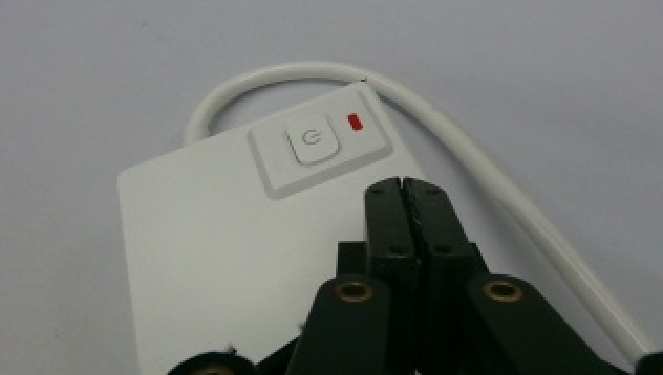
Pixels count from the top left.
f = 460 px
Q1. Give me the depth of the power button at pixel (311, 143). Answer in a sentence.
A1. Its depth is about 13.4 centimetres.

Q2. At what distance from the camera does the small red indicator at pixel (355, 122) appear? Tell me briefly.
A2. About 13.7 centimetres.

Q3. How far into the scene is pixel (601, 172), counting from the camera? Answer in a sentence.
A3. The camera is 14.3 centimetres from pixel (601, 172).

